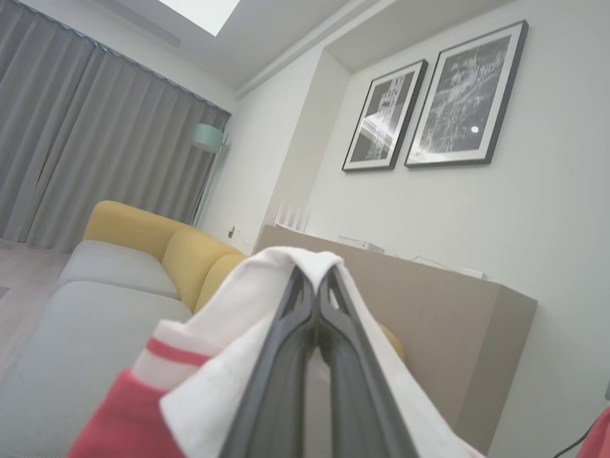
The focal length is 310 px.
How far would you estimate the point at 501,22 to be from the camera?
4.441 ft

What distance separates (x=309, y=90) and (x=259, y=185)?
0.74 metres

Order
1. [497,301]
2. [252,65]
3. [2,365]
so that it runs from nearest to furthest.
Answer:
1. [497,301]
2. [2,365]
3. [252,65]

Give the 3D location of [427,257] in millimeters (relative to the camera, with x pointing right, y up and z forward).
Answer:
(511, -120, 1269)

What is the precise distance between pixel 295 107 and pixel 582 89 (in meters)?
1.63

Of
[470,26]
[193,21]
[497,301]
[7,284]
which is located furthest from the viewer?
[193,21]

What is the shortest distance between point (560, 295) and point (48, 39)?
4227mm

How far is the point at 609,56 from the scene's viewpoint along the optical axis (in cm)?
95.2

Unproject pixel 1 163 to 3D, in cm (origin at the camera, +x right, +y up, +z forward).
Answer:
(-274.3, 59.8, 278.0)

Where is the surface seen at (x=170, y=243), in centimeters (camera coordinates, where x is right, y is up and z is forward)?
(-112.8, -12.1, 263.3)

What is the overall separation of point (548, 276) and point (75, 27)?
13.519 feet

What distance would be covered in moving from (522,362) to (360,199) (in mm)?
1094

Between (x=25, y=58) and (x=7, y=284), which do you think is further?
(x=25, y=58)

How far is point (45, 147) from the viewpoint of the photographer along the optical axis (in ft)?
9.67

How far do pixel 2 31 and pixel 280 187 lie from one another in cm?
299.4

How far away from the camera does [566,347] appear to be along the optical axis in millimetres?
804

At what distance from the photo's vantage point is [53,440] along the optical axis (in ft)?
1.69

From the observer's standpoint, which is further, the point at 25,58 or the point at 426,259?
the point at 25,58

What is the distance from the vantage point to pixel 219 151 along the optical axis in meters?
3.30

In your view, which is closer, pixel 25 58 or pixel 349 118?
pixel 349 118

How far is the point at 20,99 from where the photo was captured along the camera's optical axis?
2819mm

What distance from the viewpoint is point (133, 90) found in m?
3.30

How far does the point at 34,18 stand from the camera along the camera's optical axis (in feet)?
9.26
